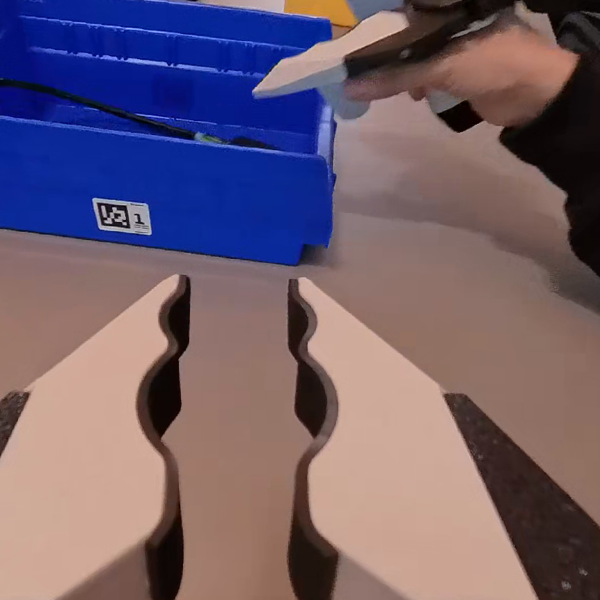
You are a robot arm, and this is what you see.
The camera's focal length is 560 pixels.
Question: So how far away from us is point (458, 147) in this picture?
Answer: Looks like 58.8 cm.

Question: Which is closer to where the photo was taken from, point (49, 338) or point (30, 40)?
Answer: It looks like point (49, 338) is nearer.

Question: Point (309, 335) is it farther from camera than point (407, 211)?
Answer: no

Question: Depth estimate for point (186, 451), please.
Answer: Approximately 31.5 cm.

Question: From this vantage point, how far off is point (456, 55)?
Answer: 36.6 cm from the camera.

